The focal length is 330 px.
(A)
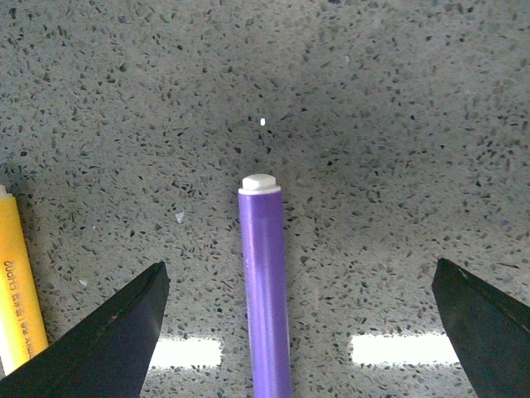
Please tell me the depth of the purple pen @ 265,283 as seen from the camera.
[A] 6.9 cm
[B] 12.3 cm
[B]
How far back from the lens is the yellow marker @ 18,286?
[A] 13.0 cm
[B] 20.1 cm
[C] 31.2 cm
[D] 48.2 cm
[A]
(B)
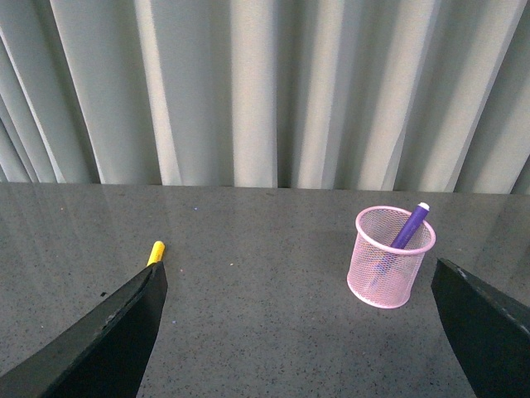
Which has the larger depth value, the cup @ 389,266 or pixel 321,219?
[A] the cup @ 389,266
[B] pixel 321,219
[B]
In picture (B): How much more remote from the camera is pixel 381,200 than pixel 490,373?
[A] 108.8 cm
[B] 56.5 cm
[B]
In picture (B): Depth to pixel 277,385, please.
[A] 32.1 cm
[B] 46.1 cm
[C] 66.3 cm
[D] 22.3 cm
[A]
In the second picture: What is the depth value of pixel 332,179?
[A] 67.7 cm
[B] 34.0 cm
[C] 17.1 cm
[A]
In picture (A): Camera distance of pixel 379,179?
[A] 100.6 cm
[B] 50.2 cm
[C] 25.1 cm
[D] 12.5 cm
[D]
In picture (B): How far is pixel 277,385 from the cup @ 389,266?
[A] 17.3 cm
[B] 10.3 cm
[A]
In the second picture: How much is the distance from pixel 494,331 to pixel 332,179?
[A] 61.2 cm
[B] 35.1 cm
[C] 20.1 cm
[A]
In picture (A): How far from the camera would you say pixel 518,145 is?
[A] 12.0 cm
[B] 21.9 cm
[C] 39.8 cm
[A]
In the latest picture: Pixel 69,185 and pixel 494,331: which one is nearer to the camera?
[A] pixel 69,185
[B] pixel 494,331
[B]
